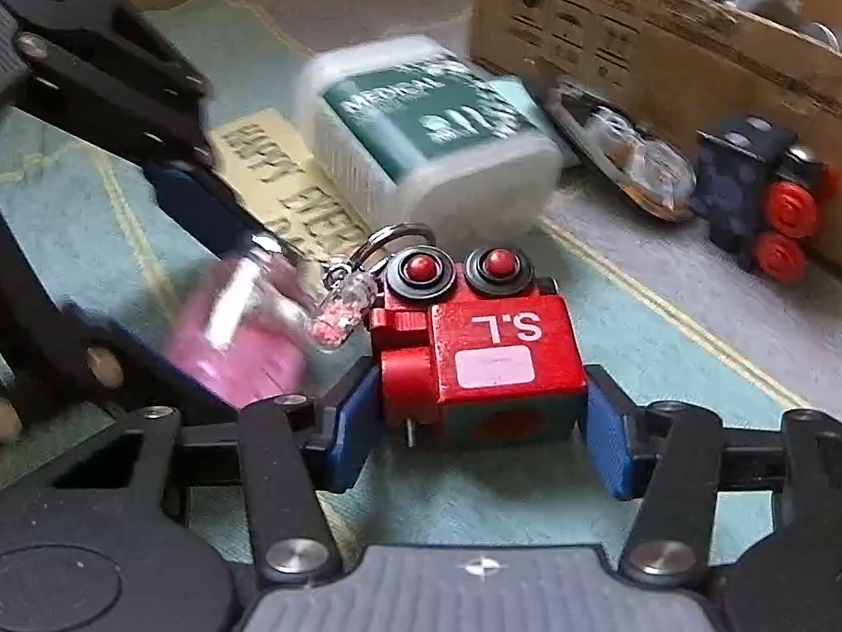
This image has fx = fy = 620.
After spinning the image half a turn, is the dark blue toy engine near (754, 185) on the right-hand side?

no

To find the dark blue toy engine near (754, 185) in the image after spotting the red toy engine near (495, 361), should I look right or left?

right

